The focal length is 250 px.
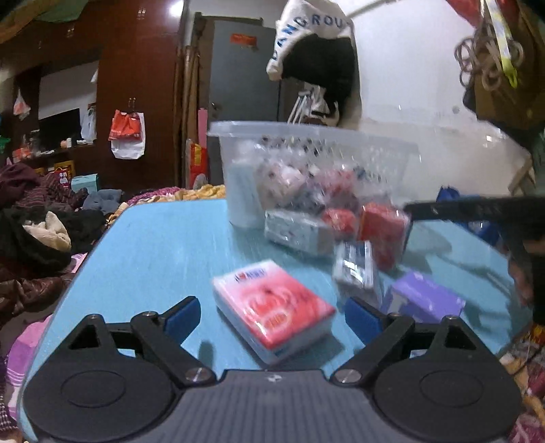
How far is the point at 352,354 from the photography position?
0.497ft

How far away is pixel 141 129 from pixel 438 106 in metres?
2.161

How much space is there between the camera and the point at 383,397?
0.047 m

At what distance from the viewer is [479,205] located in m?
0.152

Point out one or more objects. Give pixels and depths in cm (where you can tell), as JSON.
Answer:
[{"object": "clear plastic basket", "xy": [307, 136]}, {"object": "grey door", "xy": [238, 95], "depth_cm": 229.1}, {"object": "purple pack", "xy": [426, 300]}, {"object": "blue table", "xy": [153, 259], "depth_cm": 23.8}, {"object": "white wall", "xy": [426, 95], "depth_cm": 74.1}, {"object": "grey-blue pack", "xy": [354, 266]}]

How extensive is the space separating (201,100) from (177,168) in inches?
31.51

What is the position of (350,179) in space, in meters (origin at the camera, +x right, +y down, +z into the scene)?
(0.097, -0.078, 0.299)

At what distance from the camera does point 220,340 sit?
15.8cm

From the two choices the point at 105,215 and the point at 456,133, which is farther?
the point at 105,215

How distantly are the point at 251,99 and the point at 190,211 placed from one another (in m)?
2.454

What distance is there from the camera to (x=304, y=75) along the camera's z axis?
110.9 cm

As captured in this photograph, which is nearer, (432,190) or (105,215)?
(432,190)

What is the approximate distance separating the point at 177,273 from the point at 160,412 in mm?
185

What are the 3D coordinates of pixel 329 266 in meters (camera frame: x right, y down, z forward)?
(0.057, 0.024, 0.247)

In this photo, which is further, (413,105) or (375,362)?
(413,105)

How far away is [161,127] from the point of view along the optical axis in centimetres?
194.9

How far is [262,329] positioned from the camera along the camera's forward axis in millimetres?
129

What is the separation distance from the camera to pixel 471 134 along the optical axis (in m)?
0.589
